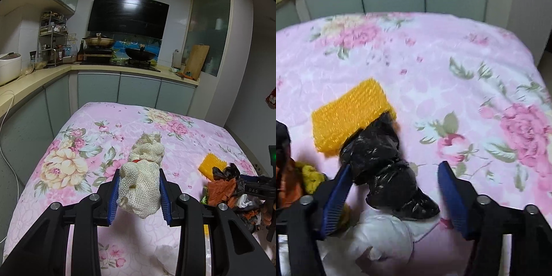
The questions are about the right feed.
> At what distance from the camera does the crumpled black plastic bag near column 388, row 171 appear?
Roughly 108 mm.
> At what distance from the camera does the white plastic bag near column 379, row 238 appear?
Roughly 97 mm.
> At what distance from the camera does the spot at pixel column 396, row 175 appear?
Roughly 108 mm.
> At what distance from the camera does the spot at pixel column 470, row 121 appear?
Roughly 167 mm.
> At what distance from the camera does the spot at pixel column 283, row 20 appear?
Roughly 621 mm.
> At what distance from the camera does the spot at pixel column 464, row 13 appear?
Roughly 848 mm.
